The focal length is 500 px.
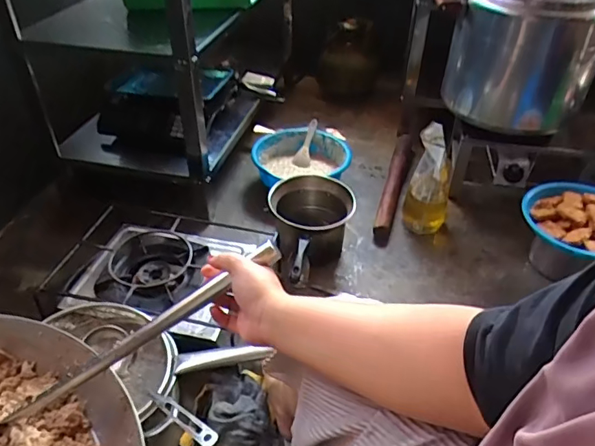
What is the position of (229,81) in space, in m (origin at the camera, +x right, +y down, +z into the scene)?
(-0.215, -0.446, 1.561)

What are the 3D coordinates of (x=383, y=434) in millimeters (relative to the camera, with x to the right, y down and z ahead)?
(76, 187, 438)

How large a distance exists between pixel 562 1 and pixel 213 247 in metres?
1.051

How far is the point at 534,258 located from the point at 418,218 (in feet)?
1.019

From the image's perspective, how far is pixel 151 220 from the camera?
1.164 metres

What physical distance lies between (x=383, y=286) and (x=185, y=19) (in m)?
0.746

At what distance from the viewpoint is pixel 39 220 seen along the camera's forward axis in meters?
1.401

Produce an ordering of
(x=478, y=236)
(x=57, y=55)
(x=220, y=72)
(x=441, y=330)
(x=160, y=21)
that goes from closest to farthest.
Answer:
(x=441, y=330) → (x=160, y=21) → (x=57, y=55) → (x=478, y=236) → (x=220, y=72)

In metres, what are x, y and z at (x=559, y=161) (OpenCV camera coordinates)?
(0.706, -0.167, 1.336)

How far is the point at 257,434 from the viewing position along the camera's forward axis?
88.2 cm

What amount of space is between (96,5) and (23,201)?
565mm

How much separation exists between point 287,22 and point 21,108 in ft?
3.407

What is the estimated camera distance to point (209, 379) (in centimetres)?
97.0

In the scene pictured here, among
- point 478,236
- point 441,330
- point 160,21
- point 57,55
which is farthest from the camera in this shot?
point 478,236

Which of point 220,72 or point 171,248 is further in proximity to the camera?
point 220,72

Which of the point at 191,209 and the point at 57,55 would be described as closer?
the point at 57,55

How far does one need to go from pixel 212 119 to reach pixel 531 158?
35.51 inches

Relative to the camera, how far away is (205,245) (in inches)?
43.28

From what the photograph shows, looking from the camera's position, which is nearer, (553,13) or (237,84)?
(553,13)

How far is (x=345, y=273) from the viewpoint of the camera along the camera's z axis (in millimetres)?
1230

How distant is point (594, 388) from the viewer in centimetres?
22.6

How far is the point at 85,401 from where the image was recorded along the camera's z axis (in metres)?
0.667

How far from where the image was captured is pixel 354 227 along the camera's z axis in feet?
4.452
